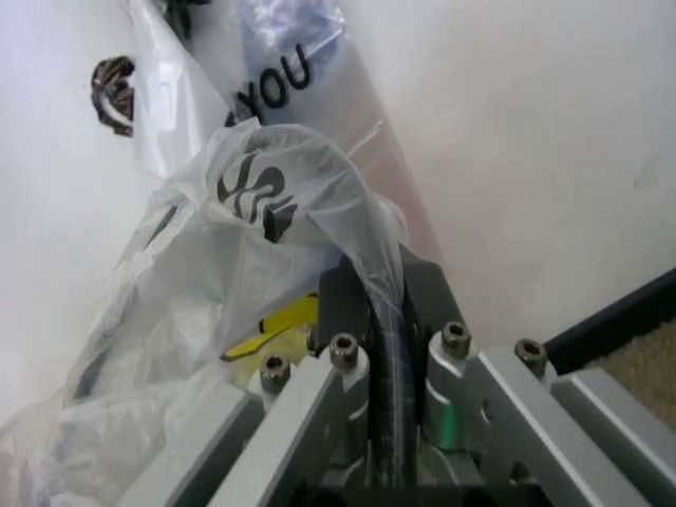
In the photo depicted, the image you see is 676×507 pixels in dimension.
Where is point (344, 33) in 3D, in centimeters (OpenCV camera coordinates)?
(1.0, -16.1, 33.0)

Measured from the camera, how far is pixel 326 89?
34.7cm

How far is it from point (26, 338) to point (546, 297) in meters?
0.708

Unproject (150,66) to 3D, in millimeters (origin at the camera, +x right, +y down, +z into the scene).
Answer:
(-156, -121, 289)

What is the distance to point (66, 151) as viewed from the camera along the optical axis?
0.392 m

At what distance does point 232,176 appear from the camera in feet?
0.480

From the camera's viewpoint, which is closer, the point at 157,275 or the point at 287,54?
the point at 157,275

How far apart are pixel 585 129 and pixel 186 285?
1.289ft

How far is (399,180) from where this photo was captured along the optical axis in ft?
1.250

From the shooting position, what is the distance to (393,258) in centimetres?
11.2

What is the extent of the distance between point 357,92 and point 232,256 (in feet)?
0.801

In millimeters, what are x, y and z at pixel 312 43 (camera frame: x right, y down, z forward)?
(-22, -154, 331)

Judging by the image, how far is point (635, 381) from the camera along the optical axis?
39.6 centimetres

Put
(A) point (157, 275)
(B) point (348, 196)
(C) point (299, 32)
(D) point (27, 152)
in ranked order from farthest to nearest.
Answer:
(D) point (27, 152) > (C) point (299, 32) > (A) point (157, 275) > (B) point (348, 196)

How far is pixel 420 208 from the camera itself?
39.0 centimetres

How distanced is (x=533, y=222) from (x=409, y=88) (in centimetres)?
18.4

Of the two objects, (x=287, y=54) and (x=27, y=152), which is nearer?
(x=287, y=54)

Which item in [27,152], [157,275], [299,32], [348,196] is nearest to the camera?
[348,196]

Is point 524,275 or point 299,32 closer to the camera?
point 299,32

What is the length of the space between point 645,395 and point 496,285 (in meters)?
0.178

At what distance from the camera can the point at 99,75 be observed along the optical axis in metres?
0.361

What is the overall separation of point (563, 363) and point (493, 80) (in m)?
0.291

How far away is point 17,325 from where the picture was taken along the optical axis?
0.484 metres
